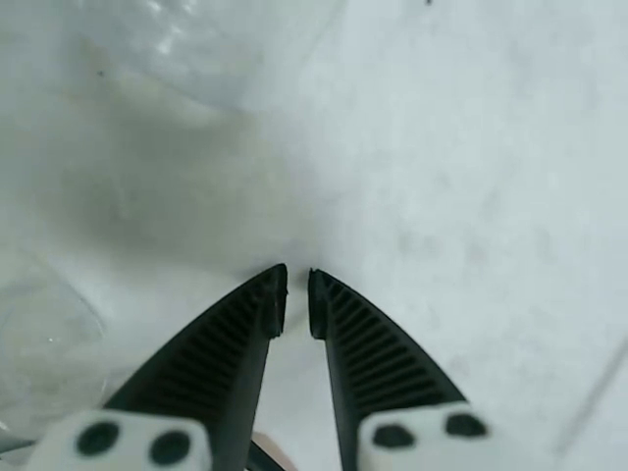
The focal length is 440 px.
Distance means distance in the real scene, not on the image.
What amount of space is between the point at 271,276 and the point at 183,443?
57 millimetres

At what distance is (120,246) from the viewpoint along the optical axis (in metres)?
0.134

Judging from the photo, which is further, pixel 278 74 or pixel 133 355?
pixel 133 355

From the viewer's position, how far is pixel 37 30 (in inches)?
4.18

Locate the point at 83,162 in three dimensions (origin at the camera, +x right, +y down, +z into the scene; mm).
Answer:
(-66, -20, 122)

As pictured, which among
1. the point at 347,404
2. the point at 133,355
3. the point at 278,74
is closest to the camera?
the point at 347,404

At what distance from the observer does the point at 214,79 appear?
113 millimetres

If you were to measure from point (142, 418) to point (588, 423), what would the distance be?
16.5 cm

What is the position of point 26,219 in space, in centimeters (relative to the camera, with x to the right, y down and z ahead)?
(-8.5, -0.5, 12.7)

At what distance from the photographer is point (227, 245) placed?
0.444 ft

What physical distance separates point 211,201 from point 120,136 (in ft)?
0.095

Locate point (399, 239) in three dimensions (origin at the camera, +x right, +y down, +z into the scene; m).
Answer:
(0.023, 0.001, 0.135)

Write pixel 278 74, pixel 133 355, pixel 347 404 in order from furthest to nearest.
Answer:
1. pixel 133 355
2. pixel 278 74
3. pixel 347 404

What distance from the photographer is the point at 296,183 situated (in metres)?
0.127

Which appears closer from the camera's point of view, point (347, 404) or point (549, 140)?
point (347, 404)

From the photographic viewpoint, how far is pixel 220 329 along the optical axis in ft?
0.338

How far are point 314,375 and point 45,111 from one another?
116mm

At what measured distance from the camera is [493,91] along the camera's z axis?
115 millimetres

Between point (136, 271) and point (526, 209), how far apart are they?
0.119 metres

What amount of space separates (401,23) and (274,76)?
3.4 cm

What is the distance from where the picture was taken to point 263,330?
0.113 m

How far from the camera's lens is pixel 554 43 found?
0.109 m
